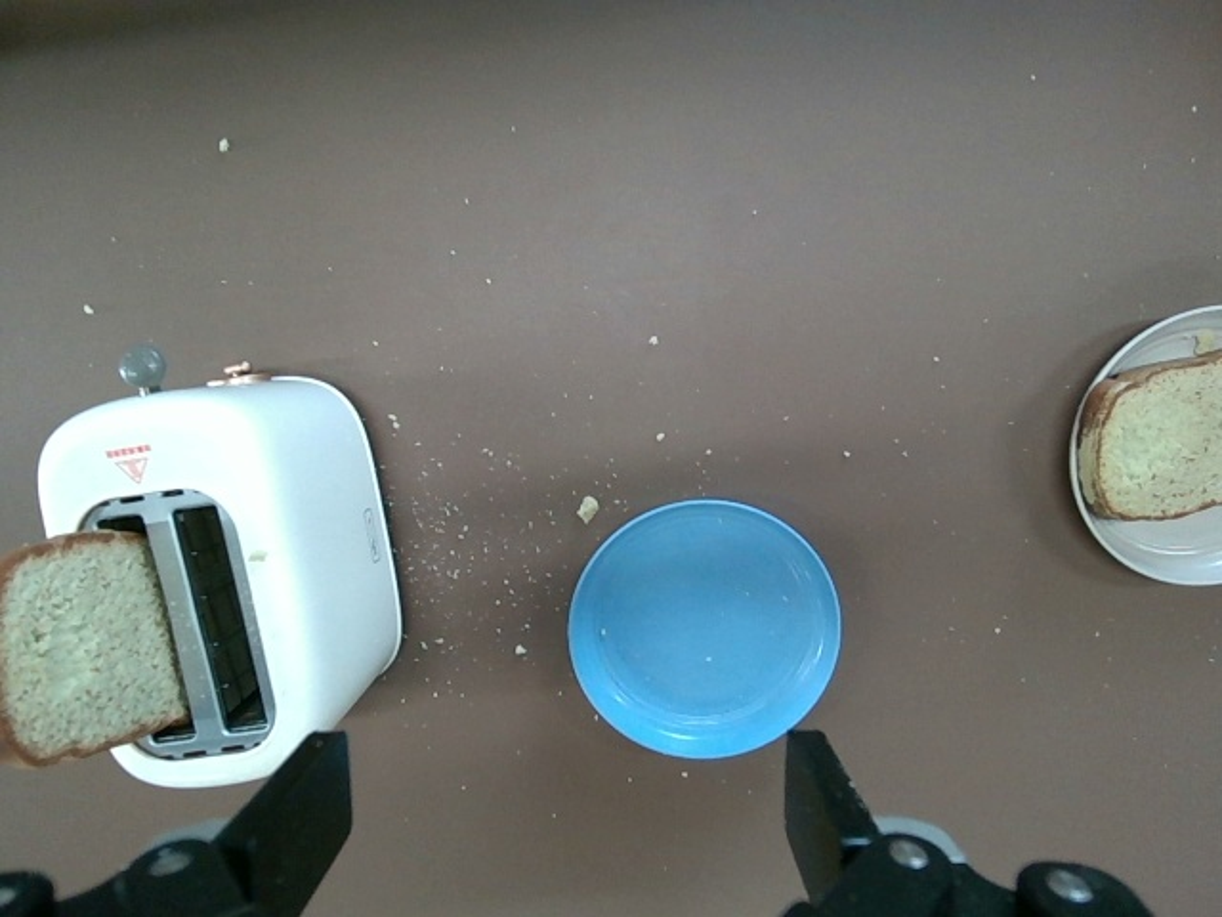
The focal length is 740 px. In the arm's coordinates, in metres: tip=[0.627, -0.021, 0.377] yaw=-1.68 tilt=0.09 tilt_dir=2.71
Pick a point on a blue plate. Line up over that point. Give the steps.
Blue plate: pixel (707, 610)
Spot straight below the gripper: (618, 460)
Gap right in the image ≈ 0.064 m
Gap up in the image ≈ -0.115 m
Image right, in the arm's axes = (cos(yaw), sin(yaw)) = (cos(-1.68), sin(-1.68)) = (-0.109, -0.994)
Image up, in the arm's axes = (-sin(yaw), cos(yaw)) = (0.994, -0.109)
Move = gap right × image right + gap up × image up = 0.064 × (-0.109, -0.994) + (-0.115) × (0.994, -0.109) = (-0.121, -0.051) m
Target = tip + move = (0.627, -0.021) + (-0.121, -0.051) = (0.506, -0.072) m
Length of the move = √((-0.121)² + (-0.051)²) = 0.131 m
Already lined up (within 0.02 m)? 0.131 ≥ 0.02, so no
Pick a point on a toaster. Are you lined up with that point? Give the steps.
Toaster: pixel (243, 472)
Spot straight below the gripper: (618, 460)
Gap right in the image ≈ -0.192 m
Gap up in the image ≈ 0.024 m
Image right, in the arm's axes = (cos(yaw), sin(yaw)) = (cos(-1.68), sin(-1.68)) = (-0.109, -0.994)
Image up, in the arm's axes = (-sin(yaw), cos(yaw)) = (0.994, -0.109)
Move = gap right × image right + gap up × image up = -0.192 × (-0.109, -0.994) + 0.024 × (0.994, -0.109) = (0.045, 0.188) m
Target = tip + move = (0.627, -0.021) + (0.045, 0.188) = (0.672, 0.167) m
Length of the move = √(0.045² + 0.188²) = 0.193 m
Lined up (within 0.02 m)? 0.193 ≥ 0.02, so no
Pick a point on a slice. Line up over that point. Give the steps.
Slice: pixel (90, 682)
Spot straight below the gripper: (618, 460)
Gap right in the image ≈ -0.254 m
Gap up in the image ≈ -0.070 m
Image right, in the arm's axes = (cos(yaw), sin(yaw)) = (cos(-1.68), sin(-1.68)) = (-0.109, -0.994)
Image up, in the arm's axes = (-sin(yaw), cos(yaw)) = (0.994, -0.109)
Move = gap right × image right + gap up × image up = -0.254 × (-0.109, -0.994) + (-0.070) × (0.994, -0.109) = (-0.042, 0.260) m
Target = tip + move = (0.627, -0.021) + (-0.042, 0.260) = (0.585, 0.239) m
Length of the move = √((-0.042)² + 0.260²) = 0.263 m
Already lined up (within 0.02 m)? 0.263 ≥ 0.02, so no
